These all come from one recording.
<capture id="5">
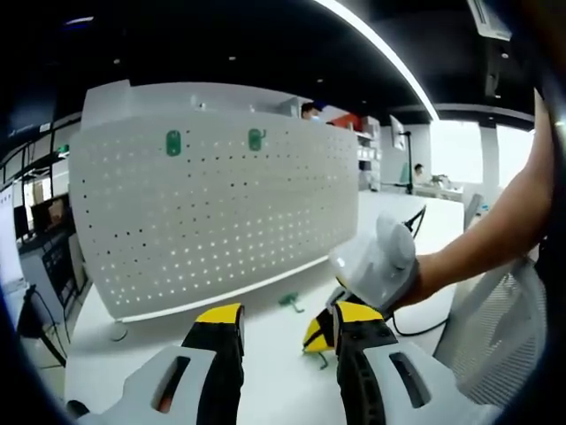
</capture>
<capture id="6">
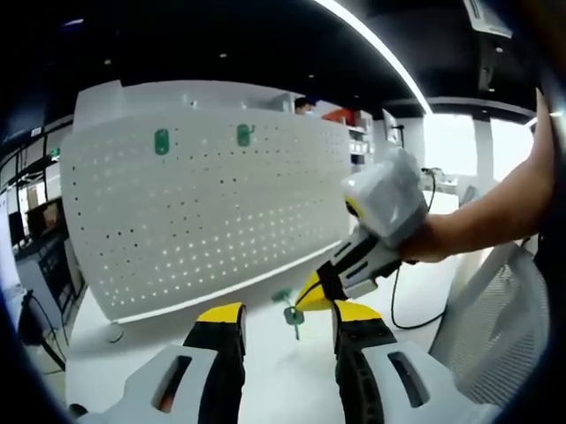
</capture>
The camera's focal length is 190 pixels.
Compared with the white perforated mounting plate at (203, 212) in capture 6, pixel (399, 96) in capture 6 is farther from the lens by 2971 mm.
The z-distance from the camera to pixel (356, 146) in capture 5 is 528 mm.
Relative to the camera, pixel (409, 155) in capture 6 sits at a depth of 132 mm.
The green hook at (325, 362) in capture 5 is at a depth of 203 mm.
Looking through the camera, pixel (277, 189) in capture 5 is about 392 mm away.
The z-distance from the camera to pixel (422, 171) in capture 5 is 4051 mm.
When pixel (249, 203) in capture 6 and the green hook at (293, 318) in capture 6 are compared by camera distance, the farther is pixel (249, 203) in capture 6.
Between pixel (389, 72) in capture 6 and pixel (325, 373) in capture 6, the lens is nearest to pixel (325, 373) in capture 6.
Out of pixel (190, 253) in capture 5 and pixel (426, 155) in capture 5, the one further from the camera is pixel (426, 155) in capture 5.
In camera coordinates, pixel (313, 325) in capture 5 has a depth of 222 mm.
